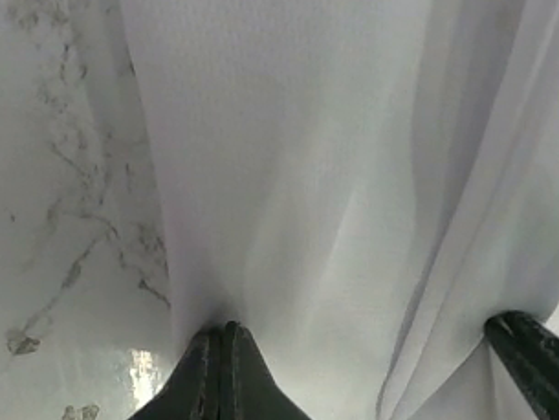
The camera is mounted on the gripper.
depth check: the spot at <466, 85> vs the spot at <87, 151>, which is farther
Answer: spot at <466, 85>
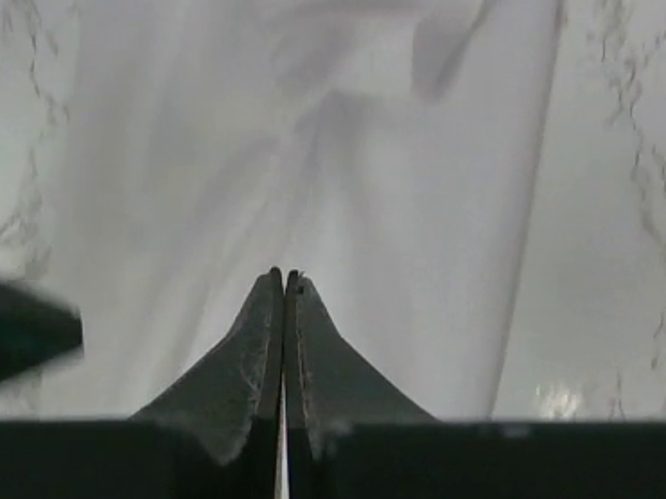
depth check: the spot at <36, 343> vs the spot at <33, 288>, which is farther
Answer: spot at <33, 288>
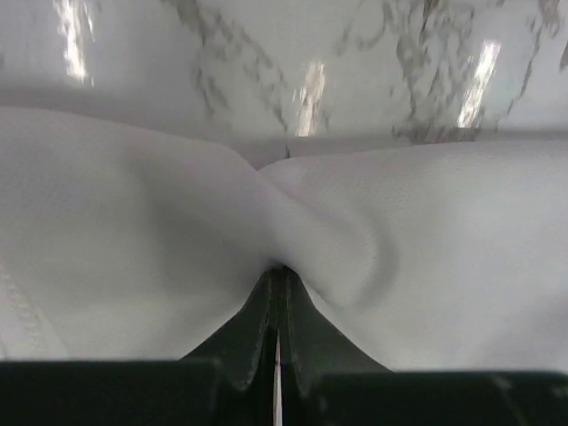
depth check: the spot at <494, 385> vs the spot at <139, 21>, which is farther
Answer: spot at <139, 21>
